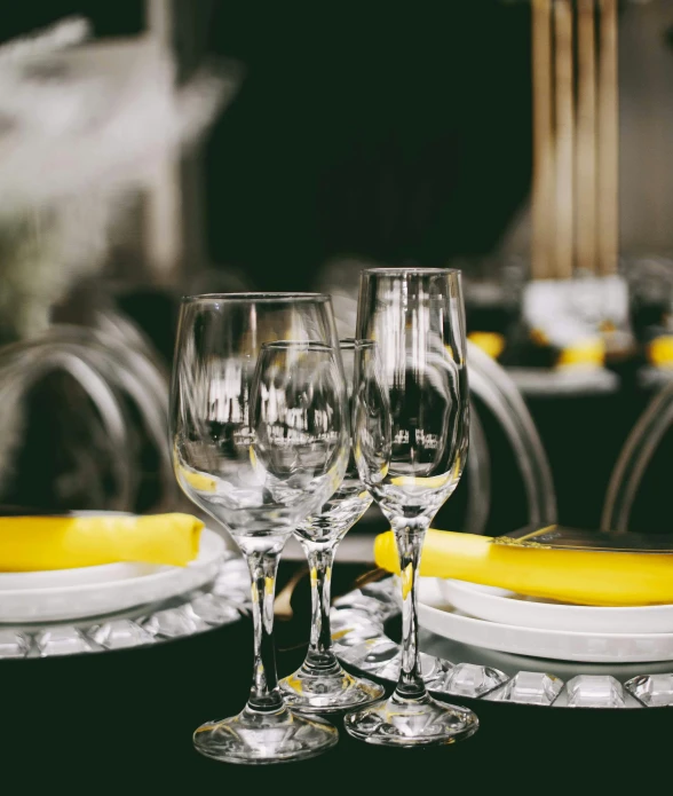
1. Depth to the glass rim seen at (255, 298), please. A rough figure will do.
72cm
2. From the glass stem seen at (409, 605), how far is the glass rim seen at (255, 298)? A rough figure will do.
16cm
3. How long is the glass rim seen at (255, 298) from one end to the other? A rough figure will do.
7cm
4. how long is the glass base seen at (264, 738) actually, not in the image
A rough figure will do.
6cm
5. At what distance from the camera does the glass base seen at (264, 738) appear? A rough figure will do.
72cm
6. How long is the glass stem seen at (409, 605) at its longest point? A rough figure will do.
8cm
